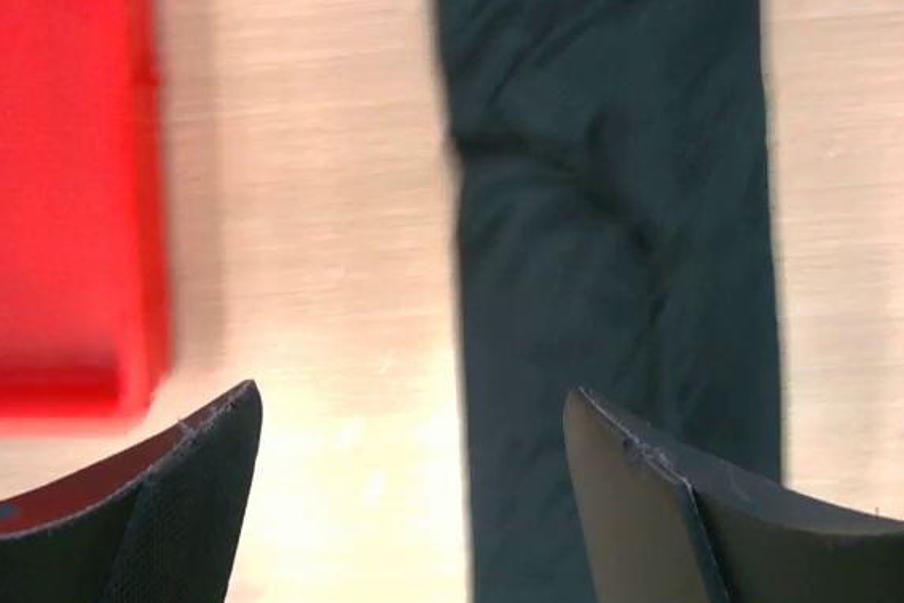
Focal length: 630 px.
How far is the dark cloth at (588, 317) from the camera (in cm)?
41.8
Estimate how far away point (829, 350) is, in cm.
41.6
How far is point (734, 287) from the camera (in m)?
0.41
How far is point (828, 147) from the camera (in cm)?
40.4
